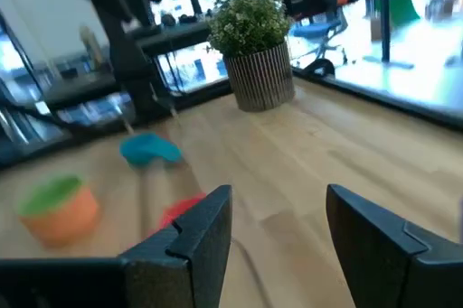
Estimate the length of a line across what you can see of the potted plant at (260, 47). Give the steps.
Physical size ≈ 13.3 cm
Edge pixels: (217, 49), (287, 46)
Apparent size = √((287 − 217)² + (49 − 46)²) = 70 px
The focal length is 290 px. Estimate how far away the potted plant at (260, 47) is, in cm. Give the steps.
Distance = focal length × physical size ÷ apparent size = 290 × 13.3 ÷ 70 = 55.1 cm
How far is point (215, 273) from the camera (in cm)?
7.8
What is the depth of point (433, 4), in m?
3.547
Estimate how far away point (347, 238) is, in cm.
8.7
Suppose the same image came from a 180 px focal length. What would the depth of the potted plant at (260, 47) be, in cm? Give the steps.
Distance = focal length × physical size ÷ apparent size = 180 × 13.3 ÷ 70 = 34.2 cm
